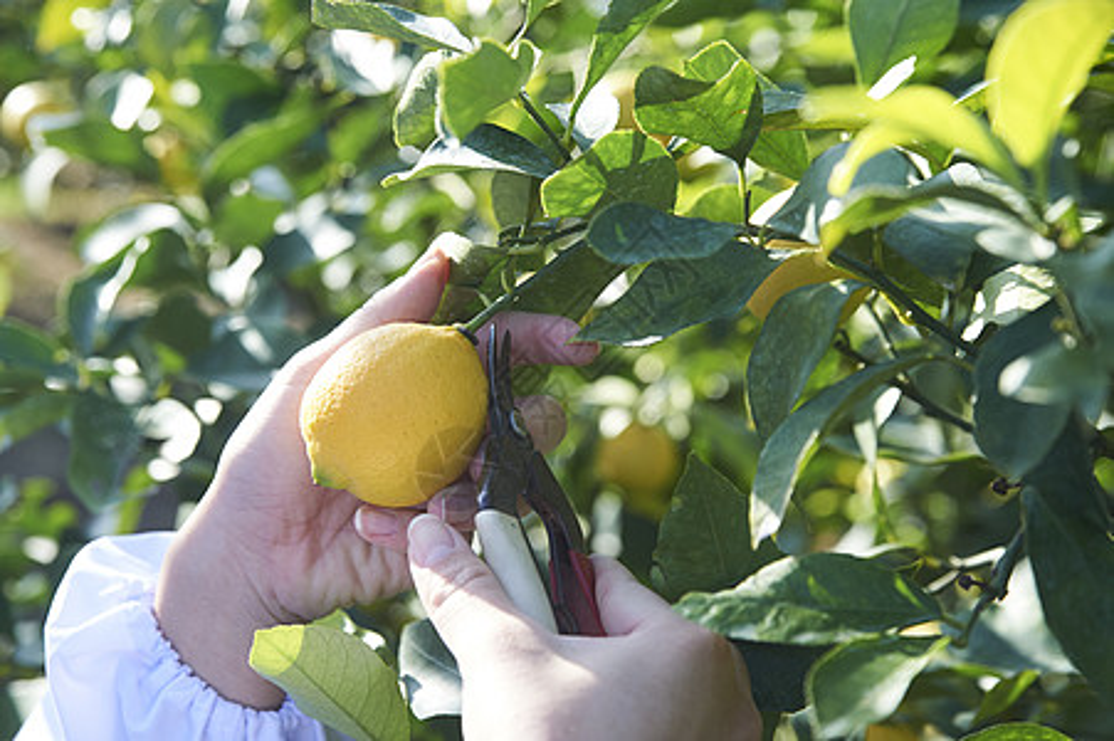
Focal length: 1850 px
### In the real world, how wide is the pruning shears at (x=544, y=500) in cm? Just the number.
4.0

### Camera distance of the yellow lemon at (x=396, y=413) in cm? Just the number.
72.8

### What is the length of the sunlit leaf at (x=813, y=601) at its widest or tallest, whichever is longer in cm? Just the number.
8.7

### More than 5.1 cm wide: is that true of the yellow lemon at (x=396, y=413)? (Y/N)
Y.

